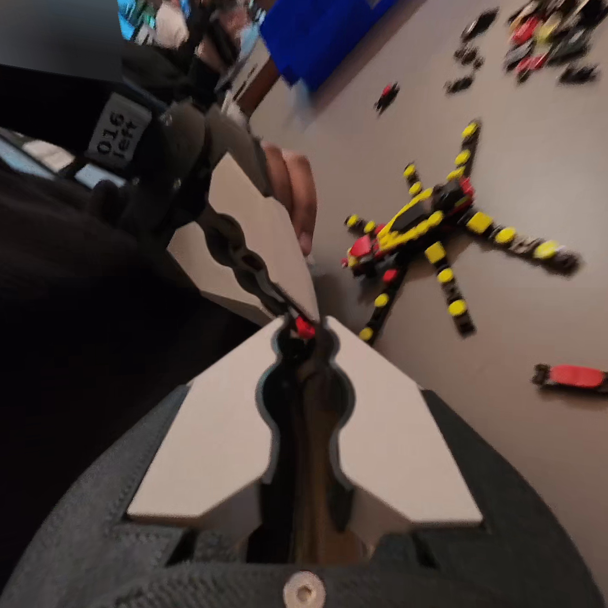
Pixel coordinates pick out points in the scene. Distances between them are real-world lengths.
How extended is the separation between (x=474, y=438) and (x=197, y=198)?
195mm

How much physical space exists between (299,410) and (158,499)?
0.624 feet

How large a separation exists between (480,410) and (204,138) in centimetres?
19.5

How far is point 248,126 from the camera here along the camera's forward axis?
0.792 metres

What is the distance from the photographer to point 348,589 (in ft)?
0.149

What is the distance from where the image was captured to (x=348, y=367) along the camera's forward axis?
0.331 ft

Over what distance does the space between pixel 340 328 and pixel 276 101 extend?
0.684 meters

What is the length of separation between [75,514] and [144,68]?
1239 mm

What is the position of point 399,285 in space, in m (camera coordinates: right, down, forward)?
(0.063, -0.010, 0.234)

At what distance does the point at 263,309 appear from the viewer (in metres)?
0.169

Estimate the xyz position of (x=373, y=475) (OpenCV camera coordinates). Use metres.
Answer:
(0.014, 0.035, 0.067)

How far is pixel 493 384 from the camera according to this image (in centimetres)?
15.8

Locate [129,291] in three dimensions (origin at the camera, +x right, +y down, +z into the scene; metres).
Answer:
(-0.125, -0.007, 0.259)

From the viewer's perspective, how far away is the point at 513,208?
20.3 centimetres

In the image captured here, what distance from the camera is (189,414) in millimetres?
83

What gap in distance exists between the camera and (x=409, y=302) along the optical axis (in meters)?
0.221

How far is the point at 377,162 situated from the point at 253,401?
297mm

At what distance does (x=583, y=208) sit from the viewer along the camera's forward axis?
6.87 inches
